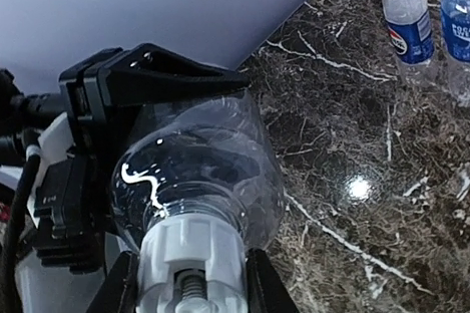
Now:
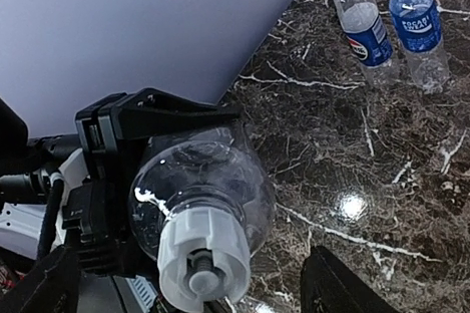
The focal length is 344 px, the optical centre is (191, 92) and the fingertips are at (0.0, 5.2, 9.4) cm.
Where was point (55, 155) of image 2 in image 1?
[41, 116]
